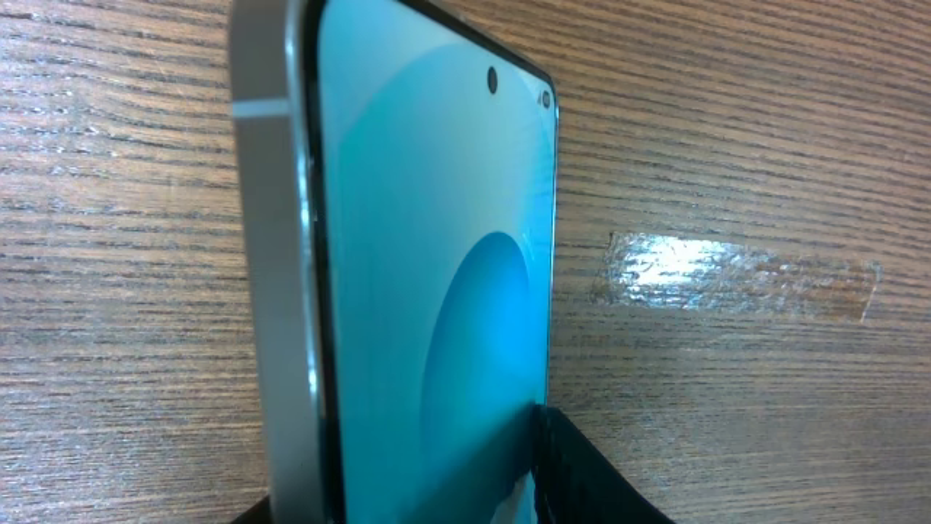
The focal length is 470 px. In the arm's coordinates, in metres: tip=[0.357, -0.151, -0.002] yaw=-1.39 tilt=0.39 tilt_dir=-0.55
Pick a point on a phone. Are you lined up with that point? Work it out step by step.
Phone: at (396, 114)
Spot straight below the gripper: (461, 430)
Gap right in the picture ≈ -0.015 m
Gap up in the picture ≈ 0.058 m
Picture right, in the arm's axes = (cos(yaw), sin(yaw)) = (cos(-1.39), sin(-1.39)) = (0.180, -0.984)
Picture up, in the arm's axes = (-sin(yaw), cos(yaw)) = (0.984, 0.180)
Move = gap right * picture right + gap up * picture up = -0.015 * (0.180, -0.984) + 0.058 * (0.984, 0.180) = (0.054, 0.025) m
Target = tip + move = (0.357, -0.151) + (0.054, 0.025) = (0.411, -0.126) m
Distance to move = sqrt(0.054^2 + 0.025^2) = 0.060 m
Lined up (within 0.02 m)? 0.060 >= 0.02, so no
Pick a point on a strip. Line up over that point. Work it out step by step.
Strip: at (666, 271)
Spot straight below the gripper: (461, 430)
Gap right in the picture ≈ 0.053 m
Gap up in the picture ≈ 0.028 m
Picture right, in the arm's axes = (cos(yaw), sin(yaw)) = (cos(-1.39), sin(-1.39)) = (0.180, -0.984)
Picture up, in the arm's axes = (-sin(yaw), cos(yaw)) = (0.984, 0.180)
Move = gap right * picture right + gap up * picture up = 0.053 * (0.180, -0.984) + 0.028 * (0.984, 0.180) = (0.037, -0.047) m
Target = tip + move = (0.357, -0.151) + (0.037, -0.047) = (0.394, -0.198) m
Distance to move = sqrt(0.037^2 + (-0.047)^2) = 0.060 m
Lined up before the move (within 0.02 m)? 0.060 >= 0.02, so no
